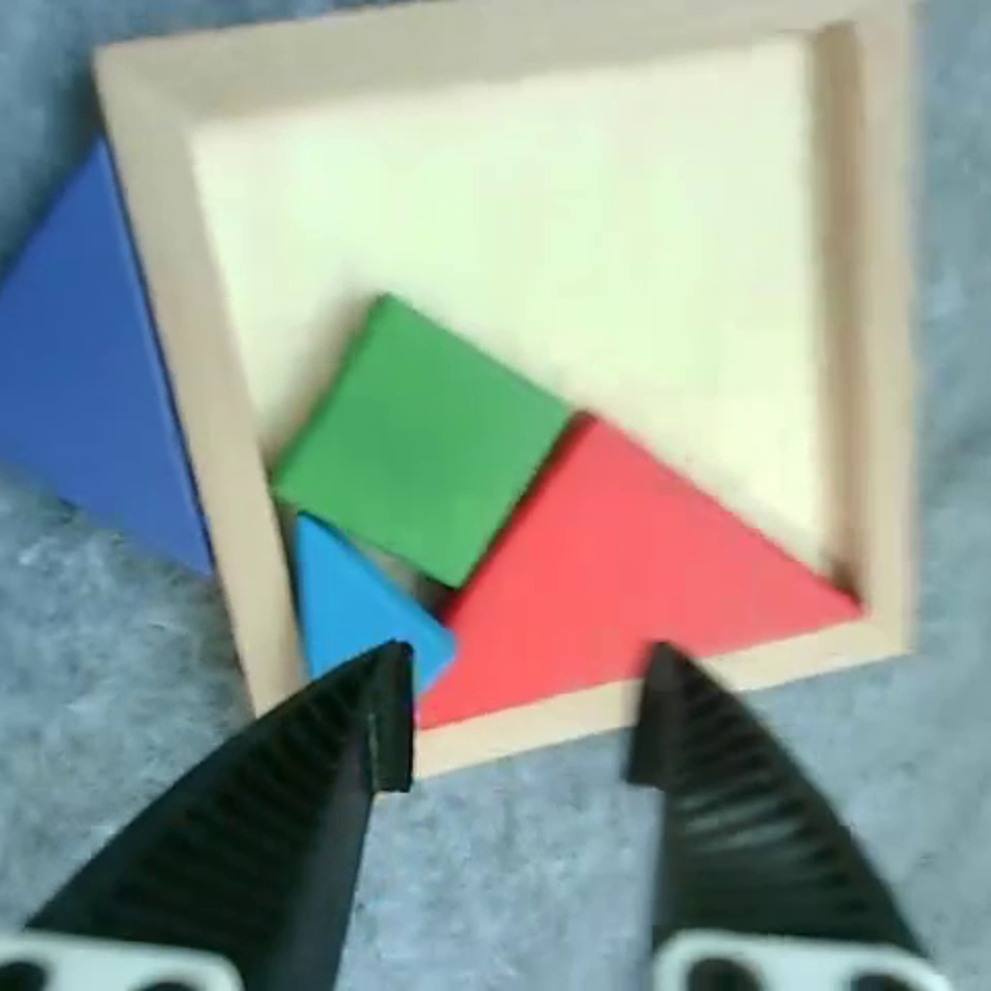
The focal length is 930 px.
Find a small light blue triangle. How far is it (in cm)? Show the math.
Pixel: (362, 608)
Opposite edges: (306, 669), (387, 575)
Size in the image = sqrt((387 - 306)^2 + (669 - 575)^2) = 124 px
True size ≈ 2.0 cm
Distance from the camera = focal length * true size / size in the image = 930 * 2.0 / 124 = 15.0 cm
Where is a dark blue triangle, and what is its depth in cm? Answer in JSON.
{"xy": [60, 382], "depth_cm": 13.2}
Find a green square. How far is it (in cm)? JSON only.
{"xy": [424, 434], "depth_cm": 14.5}
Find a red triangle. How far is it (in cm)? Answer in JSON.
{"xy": [641, 568], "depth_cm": 16.1}
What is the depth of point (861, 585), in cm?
17.5
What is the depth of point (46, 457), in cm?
13.4
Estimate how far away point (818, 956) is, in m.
0.073
